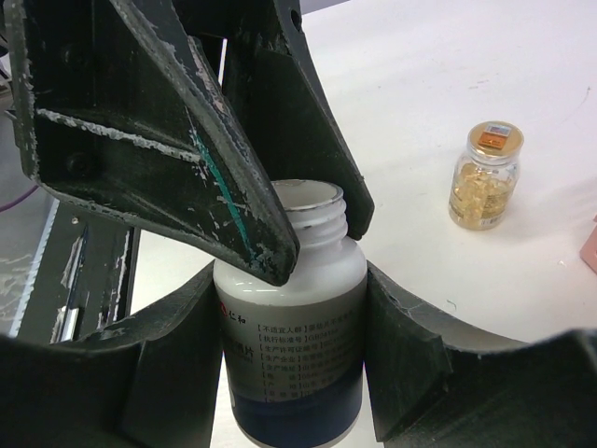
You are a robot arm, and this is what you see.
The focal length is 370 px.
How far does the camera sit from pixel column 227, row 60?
138 millimeters
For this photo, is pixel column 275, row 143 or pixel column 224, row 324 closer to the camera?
pixel column 224, row 324
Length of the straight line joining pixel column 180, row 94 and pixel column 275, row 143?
54 millimeters
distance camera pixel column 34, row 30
87 millimeters
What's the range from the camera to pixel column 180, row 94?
83 millimeters
